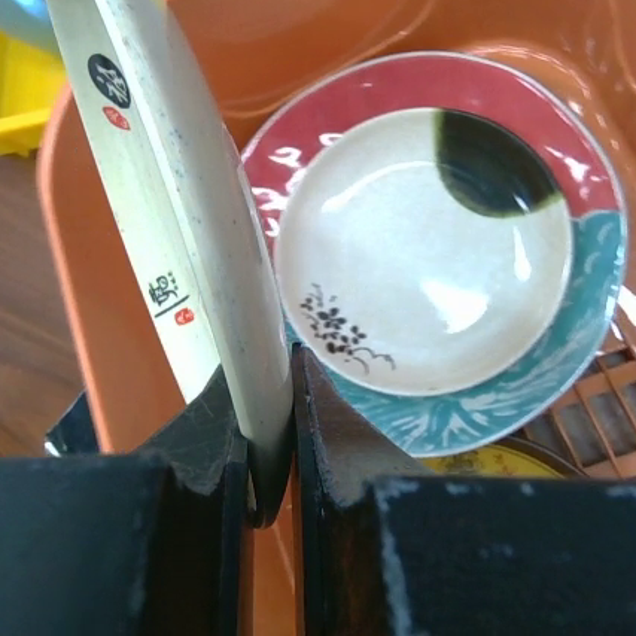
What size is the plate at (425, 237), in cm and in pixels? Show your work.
Physical size ≈ 14.8 cm
Opposite edges: (351, 379), (498, 127)
Size in the image = sqrt((498 - 351)^2 + (379 - 127)^2) = 292 px
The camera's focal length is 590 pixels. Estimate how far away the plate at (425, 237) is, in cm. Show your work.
Depth = focal length * physical size / size in the image = 590 * 14.8 / 292 = 29.9 cm
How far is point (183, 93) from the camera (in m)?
0.098
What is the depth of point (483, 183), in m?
0.299
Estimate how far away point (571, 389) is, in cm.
29.9
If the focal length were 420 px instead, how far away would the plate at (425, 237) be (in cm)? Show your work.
Depth = focal length * physical size / size in the image = 420 * 14.8 / 292 = 21.3 cm
